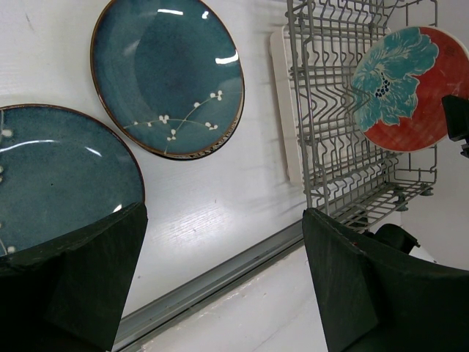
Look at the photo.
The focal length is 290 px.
Which way is the plate at (166, 71), left or right of the gripper jaws?
left
If the hand keeps moving straight where it points, how far until the fingertips are level with the plate at (166, 71)?
27.3 centimeters
